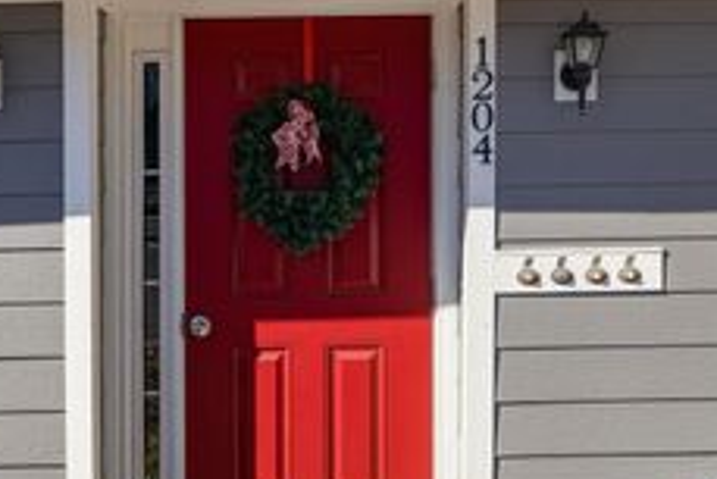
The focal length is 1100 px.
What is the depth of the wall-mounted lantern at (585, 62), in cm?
369.5
